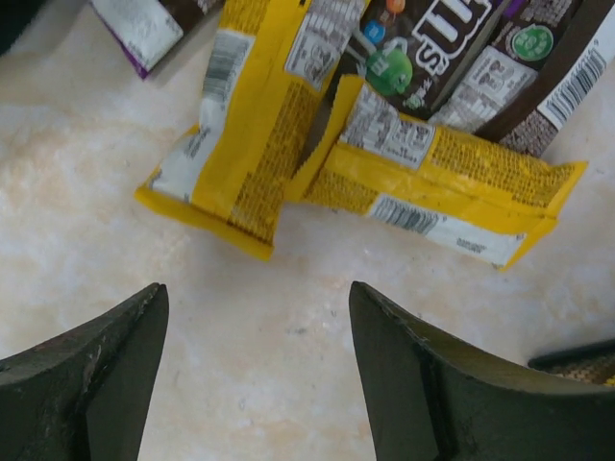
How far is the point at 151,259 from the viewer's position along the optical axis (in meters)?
0.205

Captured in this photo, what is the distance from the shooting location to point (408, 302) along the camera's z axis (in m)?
0.226

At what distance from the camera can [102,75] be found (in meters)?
0.188

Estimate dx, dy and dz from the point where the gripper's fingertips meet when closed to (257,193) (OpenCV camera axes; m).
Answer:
(-0.004, -0.037, 0.031)

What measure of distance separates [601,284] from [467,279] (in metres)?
0.075

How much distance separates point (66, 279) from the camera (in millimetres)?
202

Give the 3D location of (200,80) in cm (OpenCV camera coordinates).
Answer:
(-5.1, -7.2, 19.4)

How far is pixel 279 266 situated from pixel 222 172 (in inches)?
2.47

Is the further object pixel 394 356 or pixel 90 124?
pixel 90 124

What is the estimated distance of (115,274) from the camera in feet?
0.670

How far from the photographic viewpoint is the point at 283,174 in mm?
181

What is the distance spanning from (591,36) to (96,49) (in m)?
0.219

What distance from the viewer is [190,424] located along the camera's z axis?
223 mm

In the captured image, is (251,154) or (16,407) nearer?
(16,407)

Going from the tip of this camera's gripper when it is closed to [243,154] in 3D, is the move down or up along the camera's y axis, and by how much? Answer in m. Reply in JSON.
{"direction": "up", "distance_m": 0.054}

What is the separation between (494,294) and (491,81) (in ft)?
0.359

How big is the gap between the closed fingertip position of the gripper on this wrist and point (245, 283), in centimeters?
6.8

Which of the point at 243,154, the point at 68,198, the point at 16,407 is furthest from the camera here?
the point at 68,198

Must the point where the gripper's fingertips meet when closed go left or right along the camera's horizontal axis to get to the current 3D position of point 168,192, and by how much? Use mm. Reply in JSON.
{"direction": "left", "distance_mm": 44}

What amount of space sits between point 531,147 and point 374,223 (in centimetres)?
8.1

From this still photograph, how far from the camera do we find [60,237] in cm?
19.8

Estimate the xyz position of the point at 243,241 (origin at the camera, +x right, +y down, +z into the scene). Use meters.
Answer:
(-0.029, 0.005, 0.182)

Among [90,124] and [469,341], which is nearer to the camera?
[90,124]

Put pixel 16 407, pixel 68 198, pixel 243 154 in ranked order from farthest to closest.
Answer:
1. pixel 68 198
2. pixel 243 154
3. pixel 16 407

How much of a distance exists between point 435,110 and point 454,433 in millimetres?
160

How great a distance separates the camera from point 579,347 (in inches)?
9.52

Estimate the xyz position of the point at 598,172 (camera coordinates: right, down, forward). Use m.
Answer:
(0.149, -0.030, 0.226)
